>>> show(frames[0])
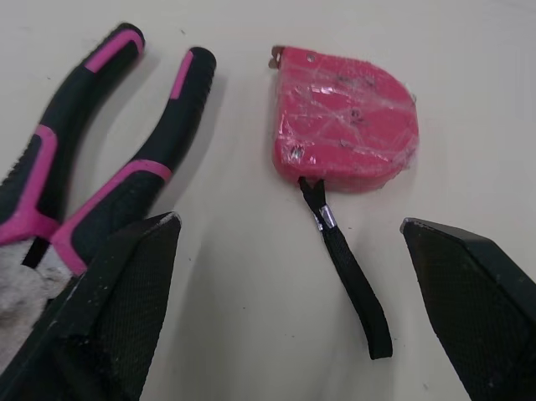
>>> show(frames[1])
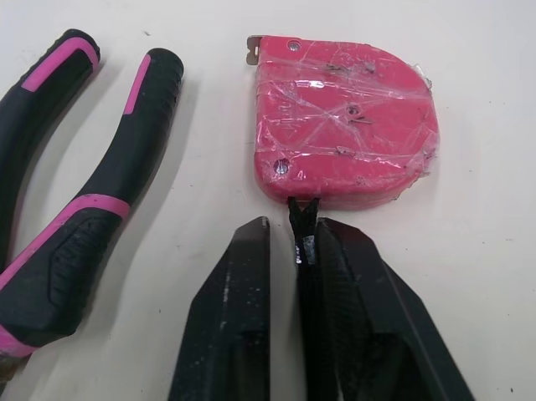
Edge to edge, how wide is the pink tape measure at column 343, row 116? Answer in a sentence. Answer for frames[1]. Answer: The estimated width of the pink tape measure at column 343, row 116 is 5.7 cm.
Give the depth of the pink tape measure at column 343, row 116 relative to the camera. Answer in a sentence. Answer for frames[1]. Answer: The distance from the camera to the pink tape measure at column 343, row 116 comes out to 10.1 cm.
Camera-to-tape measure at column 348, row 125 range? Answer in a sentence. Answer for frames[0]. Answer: Relative to the camera, the tape measure at column 348, row 125 sits at a depth of 12.7 cm.
